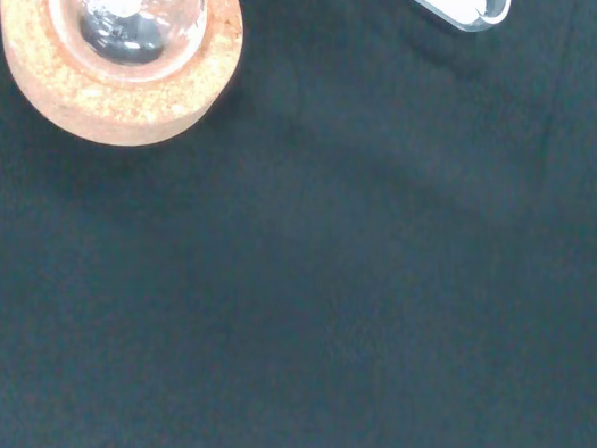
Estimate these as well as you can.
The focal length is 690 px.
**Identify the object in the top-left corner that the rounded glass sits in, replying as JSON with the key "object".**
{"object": "cork ring"}

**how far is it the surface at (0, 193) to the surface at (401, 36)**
178 millimetres

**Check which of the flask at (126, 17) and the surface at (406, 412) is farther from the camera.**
the surface at (406, 412)

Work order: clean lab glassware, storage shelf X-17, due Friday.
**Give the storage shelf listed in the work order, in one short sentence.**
The storage shelf listed is X-17.

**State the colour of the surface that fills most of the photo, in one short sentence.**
The surface is a dark blue-grey.

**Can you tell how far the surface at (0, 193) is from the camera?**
240 millimetres

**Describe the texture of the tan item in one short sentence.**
It has a grainy, speckled texture.

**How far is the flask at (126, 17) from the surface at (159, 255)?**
84 millimetres

